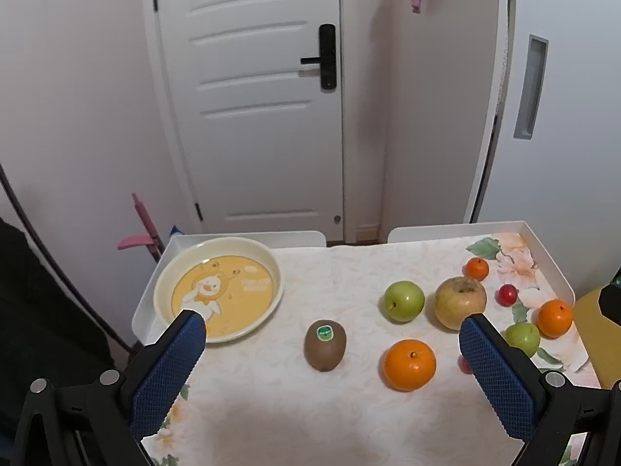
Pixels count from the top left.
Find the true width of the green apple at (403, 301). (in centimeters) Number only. 6.0
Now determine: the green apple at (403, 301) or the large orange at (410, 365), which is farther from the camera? green apple
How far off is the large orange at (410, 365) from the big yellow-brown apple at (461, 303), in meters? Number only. 0.102
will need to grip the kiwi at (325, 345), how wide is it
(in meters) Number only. 0.050
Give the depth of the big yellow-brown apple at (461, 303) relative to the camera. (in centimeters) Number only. 33.4
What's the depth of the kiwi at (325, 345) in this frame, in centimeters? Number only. 32.4
